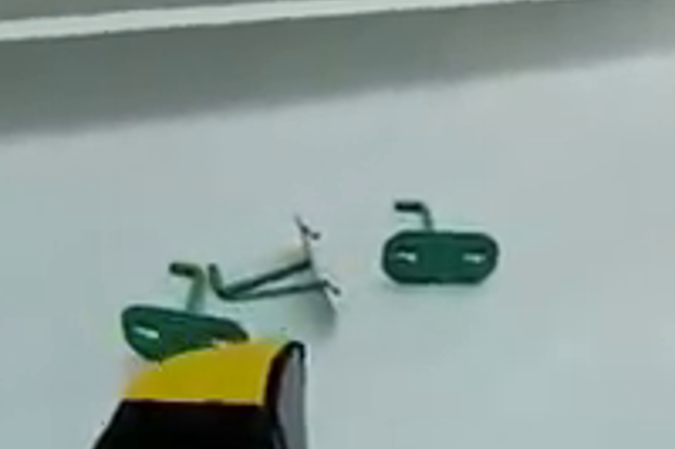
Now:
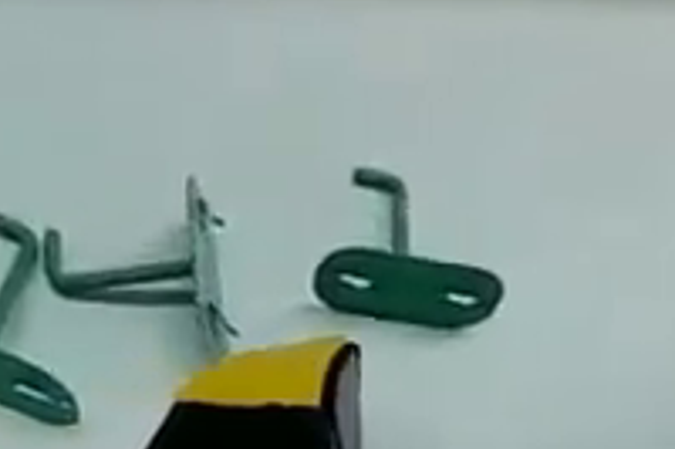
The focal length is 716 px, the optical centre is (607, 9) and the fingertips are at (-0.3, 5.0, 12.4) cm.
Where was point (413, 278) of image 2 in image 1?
[442, 247]
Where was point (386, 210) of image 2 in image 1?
[420, 222]
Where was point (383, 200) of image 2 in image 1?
[416, 217]
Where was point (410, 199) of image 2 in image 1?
[432, 214]
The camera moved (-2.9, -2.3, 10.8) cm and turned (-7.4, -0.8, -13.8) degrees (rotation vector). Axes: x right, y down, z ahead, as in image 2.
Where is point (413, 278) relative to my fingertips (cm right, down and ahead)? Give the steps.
In image 1: (442, 247)
Lens distortion: large, but it mostly cancels out here
Corrected for the turn = (442, 247) rotated by (7.4, 0.8, 13.8) degrees = (418, 105)
Disparity in y = 105 - 278 = -173 px
Pixels from centre = 105 - 9 = 96 px
Depth = (focal length * move down - pixels from centre * move ahead) / disparity = (716 * (-2.3) - 96 * 10.8) / (-173) = (-1646.8 - 1036.8) / (-173) = -2683.6 / (-173) = 15.5 cm
Right of the camera ≈ -4.6 cm
Down from the camera ≈ 6.3 cm
Offset = (right, down, depth) - fingertips = (-4.6, 6.3, 15.5) - (-0.3, 5.0, 12.4) = (-4.3, 1.3, 3.1) cm
Between the fingers? no
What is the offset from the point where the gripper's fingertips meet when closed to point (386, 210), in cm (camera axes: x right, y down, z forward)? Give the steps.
In image 1: (420, 222)
Lens distortion: large, but it mostly cancels out here
Corrected for the turn = (420, 222) rotated by (7.4, 0.8, 13.8) degrees = (402, 77)
Disparity in y = 77 - 210 = -133 px
Pixels from centre = 77 - 9 = 68 px
Depth = (focal length * move down - pixels from centre * move ahead) / disparity = (716 * (-2.3) - 68 * 10.8) / (-133) = (-1646.8 - 734.4) / (-133) = -2381.2 / (-133) = 17.9 cm
Right of the camera ≈ -5.9 cm
Down from the camera ≈ 5.4 cm
Offset = (right, down, depth) - fingertips = (-5.9, 5.4, 17.9) - (-0.3, 5.0, 12.4) = (-5.6, 0.4, 5.5) cm
Between the fingers? no
